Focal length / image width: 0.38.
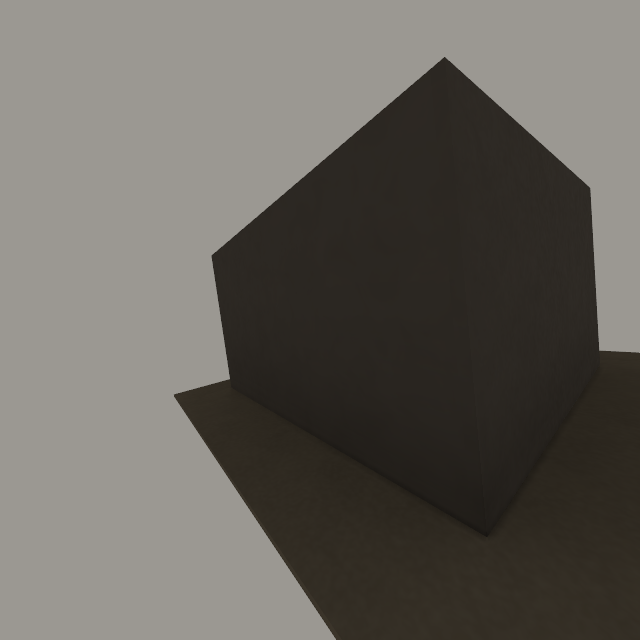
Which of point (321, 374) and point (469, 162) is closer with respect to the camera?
point (469, 162)

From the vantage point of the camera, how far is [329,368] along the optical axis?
246.3cm

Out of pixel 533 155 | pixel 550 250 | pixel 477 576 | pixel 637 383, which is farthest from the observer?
pixel 637 383

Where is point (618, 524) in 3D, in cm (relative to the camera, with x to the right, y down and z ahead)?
(168.2, 115.2, 146.5)

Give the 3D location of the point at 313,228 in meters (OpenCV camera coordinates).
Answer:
(-0.059, -0.830, 2.360)

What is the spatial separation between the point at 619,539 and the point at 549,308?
1.669 metres

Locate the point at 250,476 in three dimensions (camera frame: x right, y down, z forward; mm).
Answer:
(-615, 1386, 2302)

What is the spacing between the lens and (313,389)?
107.87 inches

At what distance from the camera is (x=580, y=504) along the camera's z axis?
5.315 feet

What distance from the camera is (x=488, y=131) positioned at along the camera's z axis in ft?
5.322

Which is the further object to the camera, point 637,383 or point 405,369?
point 637,383

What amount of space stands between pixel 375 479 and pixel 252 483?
103.0cm

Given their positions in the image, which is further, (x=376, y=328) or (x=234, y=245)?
(x=234, y=245)

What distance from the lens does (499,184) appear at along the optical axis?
1710mm

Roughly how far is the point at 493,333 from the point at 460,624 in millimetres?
1398

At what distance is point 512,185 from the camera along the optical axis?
73.00 inches

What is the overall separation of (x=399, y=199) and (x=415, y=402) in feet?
4.336

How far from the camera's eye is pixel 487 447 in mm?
1515

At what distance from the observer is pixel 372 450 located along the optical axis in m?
2.147

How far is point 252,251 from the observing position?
3470 mm

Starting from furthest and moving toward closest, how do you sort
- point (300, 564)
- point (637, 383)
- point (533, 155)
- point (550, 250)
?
point (637, 383), point (550, 250), point (533, 155), point (300, 564)

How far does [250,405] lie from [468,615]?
3.376 m

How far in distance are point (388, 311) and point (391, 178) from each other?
857 millimetres
